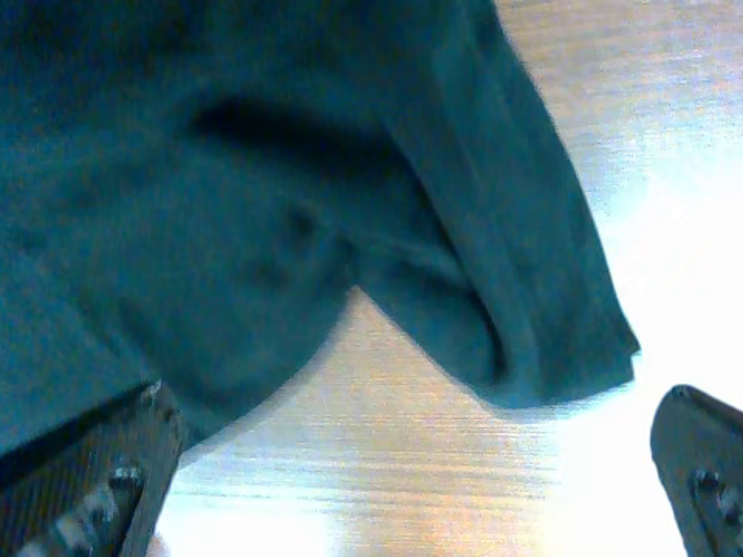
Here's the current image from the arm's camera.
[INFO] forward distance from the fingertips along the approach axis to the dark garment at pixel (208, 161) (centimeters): 10.3
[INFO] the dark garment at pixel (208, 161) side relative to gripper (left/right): left
